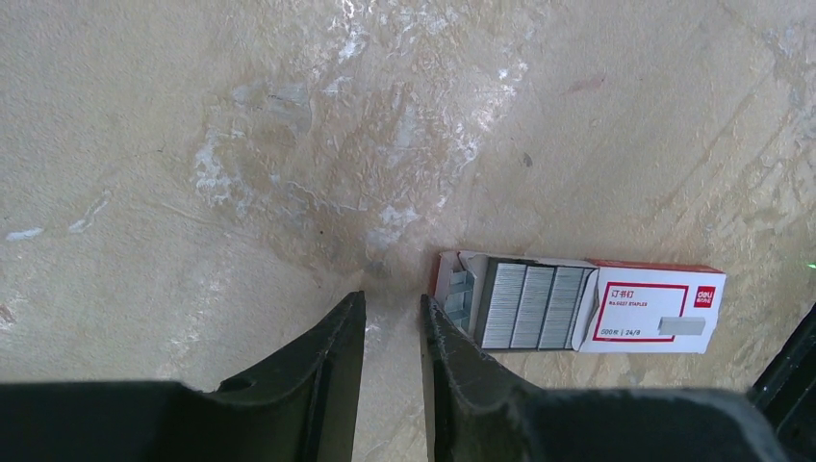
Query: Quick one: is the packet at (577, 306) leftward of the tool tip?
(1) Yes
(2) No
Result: (2)
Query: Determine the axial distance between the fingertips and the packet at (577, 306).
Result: 0.010m
